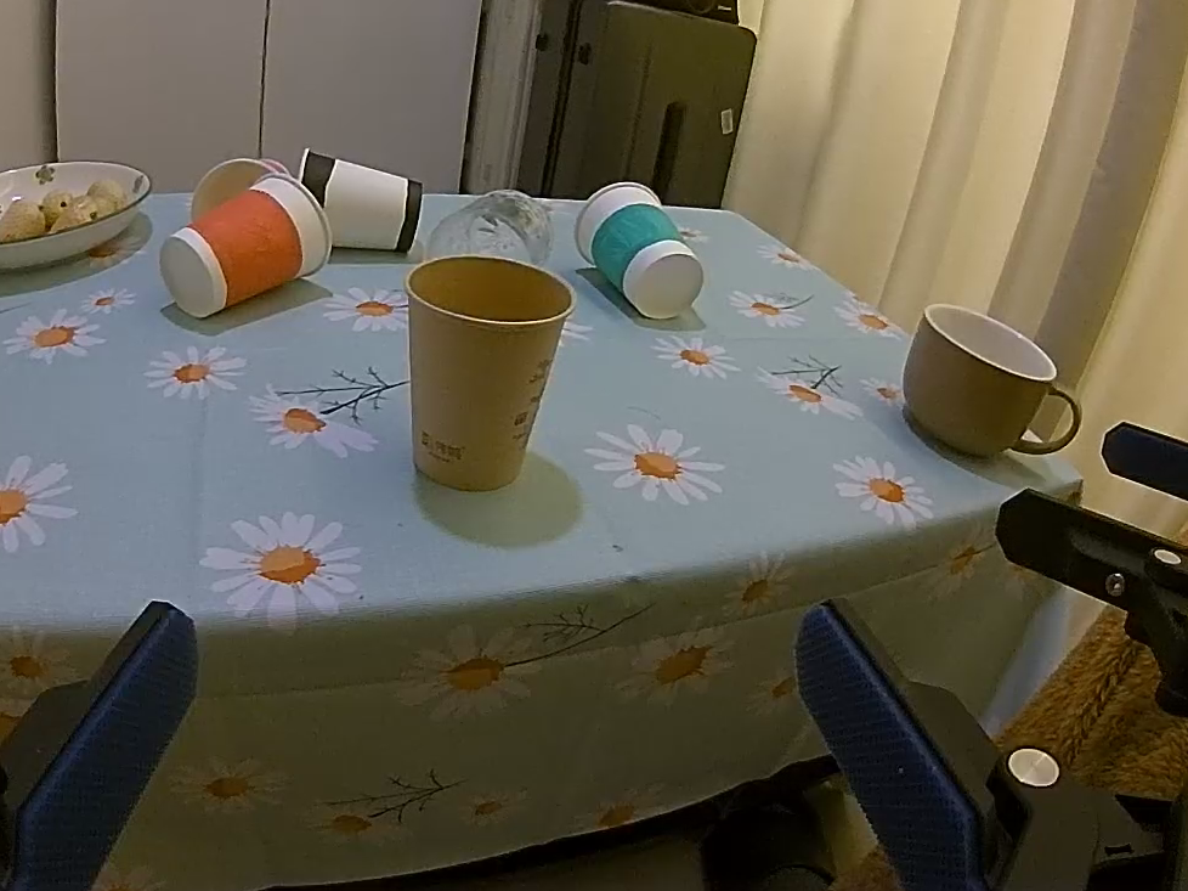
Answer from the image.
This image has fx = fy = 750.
<question>in this photo, which way does the brown mug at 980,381 have to slide to end up at the brown paper cup at 481,392: right or left?</question>
<answer>left</answer>
<question>Going from the orange-banded cup at 265,237 to the brown mug at 980,381, what are the camera-frame left/right, up/down and forward/back distances? In mm, please. A rough figure will do.</question>
<answer>right 433, down 88, back 53</answer>
<question>To be placed on the orange-banded cup at 265,237, does the brown paper cup at 481,392 have to go down or up in the frame?</question>
<answer>up</answer>
<question>Does the width of the brown paper cup at 481,392 exceed 30 millimeters? Reply YES or NO.</question>
<answer>YES</answer>
